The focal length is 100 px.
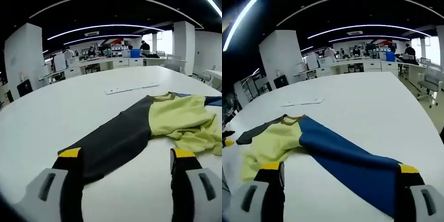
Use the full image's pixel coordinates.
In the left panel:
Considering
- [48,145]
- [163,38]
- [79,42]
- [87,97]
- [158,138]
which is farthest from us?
[79,42]

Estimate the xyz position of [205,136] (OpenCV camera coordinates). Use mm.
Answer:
(218, 63, 143)

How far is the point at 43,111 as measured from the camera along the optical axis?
15.81 inches

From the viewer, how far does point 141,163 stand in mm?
164

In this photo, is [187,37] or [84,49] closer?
[187,37]

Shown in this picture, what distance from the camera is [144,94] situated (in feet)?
1.322

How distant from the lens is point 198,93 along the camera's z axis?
35.5 cm

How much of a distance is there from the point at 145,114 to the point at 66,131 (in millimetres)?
245

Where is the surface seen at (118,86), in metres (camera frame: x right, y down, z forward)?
(0.042, -0.133, 0.513)

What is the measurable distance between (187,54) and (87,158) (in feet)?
15.518

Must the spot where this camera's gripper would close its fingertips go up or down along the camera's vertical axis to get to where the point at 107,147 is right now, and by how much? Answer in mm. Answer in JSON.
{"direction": "down", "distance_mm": 31}

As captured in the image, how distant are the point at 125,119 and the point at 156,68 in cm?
86.6

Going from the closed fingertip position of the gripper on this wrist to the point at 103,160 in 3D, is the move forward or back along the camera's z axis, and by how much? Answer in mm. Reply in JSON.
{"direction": "forward", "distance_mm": 54}

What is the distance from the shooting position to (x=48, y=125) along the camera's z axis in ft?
1.010

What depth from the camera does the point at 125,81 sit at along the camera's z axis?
0.575 metres

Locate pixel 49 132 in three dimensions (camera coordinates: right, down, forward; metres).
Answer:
(-0.210, 0.069, 0.275)

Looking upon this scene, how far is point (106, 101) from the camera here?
0.393m

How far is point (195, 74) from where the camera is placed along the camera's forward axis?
3196 millimetres

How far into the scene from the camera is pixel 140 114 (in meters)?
0.283

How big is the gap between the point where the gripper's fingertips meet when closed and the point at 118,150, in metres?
0.077

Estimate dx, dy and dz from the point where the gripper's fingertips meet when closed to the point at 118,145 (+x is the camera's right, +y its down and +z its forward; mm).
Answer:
(-2, 26, 82)

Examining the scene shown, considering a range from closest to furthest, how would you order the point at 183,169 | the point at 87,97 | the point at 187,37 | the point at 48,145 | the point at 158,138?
the point at 183,169
the point at 158,138
the point at 48,145
the point at 87,97
the point at 187,37

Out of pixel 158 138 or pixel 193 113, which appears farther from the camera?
pixel 193 113

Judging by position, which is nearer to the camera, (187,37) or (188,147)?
(188,147)

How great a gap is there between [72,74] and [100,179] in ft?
7.221

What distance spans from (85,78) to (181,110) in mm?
747

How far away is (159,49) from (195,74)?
2.613 metres
